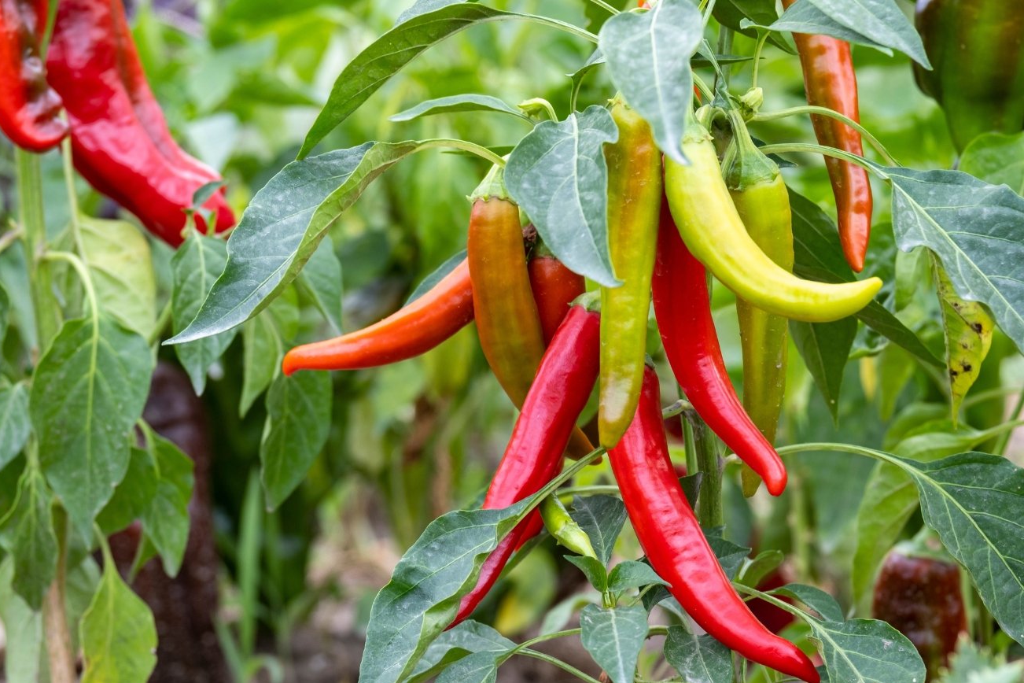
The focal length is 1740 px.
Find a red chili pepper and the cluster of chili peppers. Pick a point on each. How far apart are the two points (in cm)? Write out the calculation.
Red chili pepper: pixel (539, 436), depth ~ 61.5 cm
Cluster of chili peppers: pixel (610, 345), depth ~ 57.0 cm
Difference in the image plane ~ 3.7 cm
Depth difference = 61.5 - 57.0 = 4.5 cm
Straight-line distance = sqrt(difference in the image plane**2 + depth difference**2) = sqrt(3.7**2 + 4.5**2) = 5.8 cm
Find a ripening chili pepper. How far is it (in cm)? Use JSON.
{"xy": [776, 247], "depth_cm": 58.5}
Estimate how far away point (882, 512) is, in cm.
79.5
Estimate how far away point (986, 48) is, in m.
0.733
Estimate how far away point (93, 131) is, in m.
0.794
